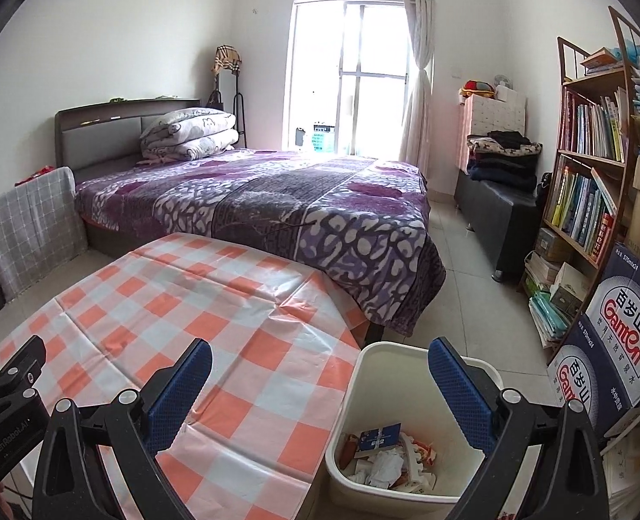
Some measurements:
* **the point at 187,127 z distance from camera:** 1.5 m
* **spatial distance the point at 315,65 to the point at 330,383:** 2.9 m
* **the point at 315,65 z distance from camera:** 2.3 m
